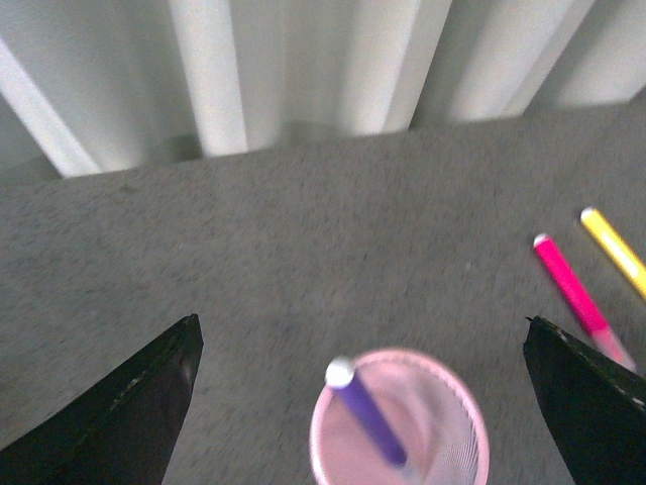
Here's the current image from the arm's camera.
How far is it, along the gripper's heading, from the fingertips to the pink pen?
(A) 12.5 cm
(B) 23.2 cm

B

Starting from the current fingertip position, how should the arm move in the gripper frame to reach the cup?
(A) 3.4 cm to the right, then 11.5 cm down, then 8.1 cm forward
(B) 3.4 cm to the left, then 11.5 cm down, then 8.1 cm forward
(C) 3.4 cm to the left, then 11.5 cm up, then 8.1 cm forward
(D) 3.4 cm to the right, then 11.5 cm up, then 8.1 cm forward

A

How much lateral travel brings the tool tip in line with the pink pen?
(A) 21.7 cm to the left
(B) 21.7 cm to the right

B

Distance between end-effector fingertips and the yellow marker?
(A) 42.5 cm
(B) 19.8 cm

A

